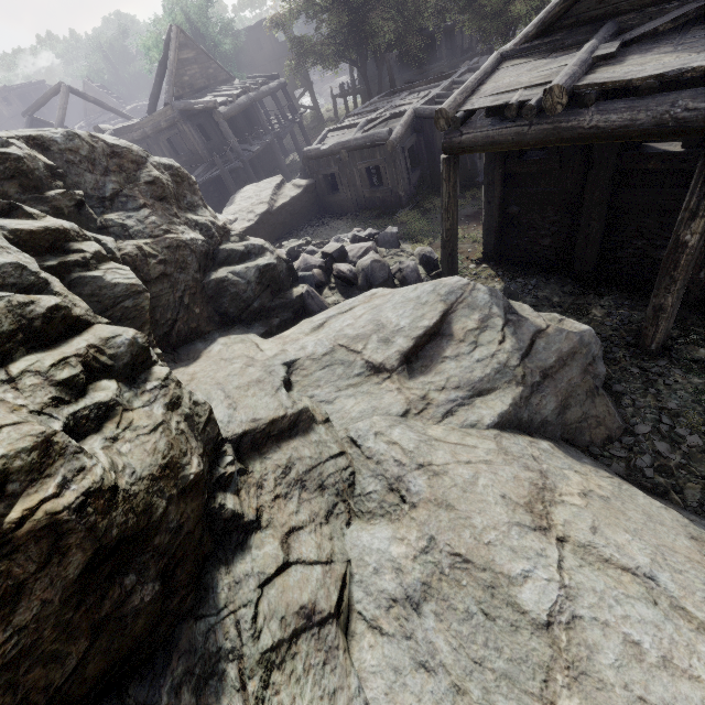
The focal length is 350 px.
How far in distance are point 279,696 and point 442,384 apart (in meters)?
4.45

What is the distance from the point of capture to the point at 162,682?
2852 millimetres

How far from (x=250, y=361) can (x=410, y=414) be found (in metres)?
3.06

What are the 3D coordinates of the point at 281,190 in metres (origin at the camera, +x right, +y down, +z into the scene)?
(-3.33, -7.61, 16.50)

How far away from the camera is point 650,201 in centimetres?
739

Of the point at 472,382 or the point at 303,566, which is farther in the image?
the point at 472,382

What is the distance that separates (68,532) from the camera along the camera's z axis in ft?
6.61

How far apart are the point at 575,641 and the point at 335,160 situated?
1657 centimetres

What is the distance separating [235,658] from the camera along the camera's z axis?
3.08m

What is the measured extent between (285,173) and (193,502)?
2519 centimetres

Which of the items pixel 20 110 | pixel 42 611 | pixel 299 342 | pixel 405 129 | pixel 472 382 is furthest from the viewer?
pixel 20 110

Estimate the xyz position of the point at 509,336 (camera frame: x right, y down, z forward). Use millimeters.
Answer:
(2900, -295, 6512)

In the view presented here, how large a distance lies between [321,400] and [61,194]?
5.33 m

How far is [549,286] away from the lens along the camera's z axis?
9.27 meters

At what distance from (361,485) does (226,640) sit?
7.40 feet

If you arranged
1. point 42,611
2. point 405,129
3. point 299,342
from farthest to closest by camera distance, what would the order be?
point 405,129
point 299,342
point 42,611

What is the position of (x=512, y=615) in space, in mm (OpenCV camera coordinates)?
(1536, 2518, 3379)

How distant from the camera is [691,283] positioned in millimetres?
7473

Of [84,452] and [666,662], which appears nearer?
[84,452]

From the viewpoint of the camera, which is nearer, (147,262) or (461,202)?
(147,262)

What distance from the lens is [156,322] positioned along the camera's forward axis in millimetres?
6395

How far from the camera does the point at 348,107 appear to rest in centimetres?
3756

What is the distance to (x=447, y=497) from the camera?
14.0ft
